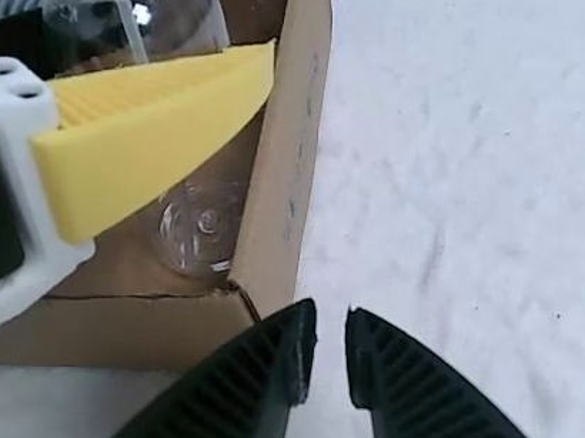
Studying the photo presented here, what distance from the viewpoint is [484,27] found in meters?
0.282

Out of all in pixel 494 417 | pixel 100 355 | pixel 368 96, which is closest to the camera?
pixel 494 417

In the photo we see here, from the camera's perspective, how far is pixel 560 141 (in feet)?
0.772

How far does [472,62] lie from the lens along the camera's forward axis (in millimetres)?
271

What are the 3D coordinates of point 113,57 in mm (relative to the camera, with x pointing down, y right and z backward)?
(-40, -44, -169)

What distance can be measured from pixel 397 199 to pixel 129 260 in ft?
0.331

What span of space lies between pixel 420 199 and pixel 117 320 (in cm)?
11.3

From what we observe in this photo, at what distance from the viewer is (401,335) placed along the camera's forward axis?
0.443ft

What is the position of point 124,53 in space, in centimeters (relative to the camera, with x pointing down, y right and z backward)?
(-4.1, -4.1, -16.8)

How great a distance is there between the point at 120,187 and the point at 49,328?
0.082 m

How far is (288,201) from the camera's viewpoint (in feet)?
0.690

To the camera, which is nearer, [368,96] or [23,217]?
[23,217]

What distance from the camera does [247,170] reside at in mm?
259

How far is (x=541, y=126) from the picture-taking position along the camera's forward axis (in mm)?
242

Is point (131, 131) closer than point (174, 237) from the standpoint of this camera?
Yes

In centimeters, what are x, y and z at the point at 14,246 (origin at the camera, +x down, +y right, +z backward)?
(0.5, -5.0, -12.4)

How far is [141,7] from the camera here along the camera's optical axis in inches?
6.50

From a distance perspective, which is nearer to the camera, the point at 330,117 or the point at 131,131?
the point at 131,131

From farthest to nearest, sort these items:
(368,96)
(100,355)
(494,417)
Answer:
(368,96), (100,355), (494,417)

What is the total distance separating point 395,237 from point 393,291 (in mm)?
22

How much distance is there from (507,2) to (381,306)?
0.165m

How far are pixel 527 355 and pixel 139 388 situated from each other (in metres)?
0.123

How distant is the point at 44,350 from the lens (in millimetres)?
209
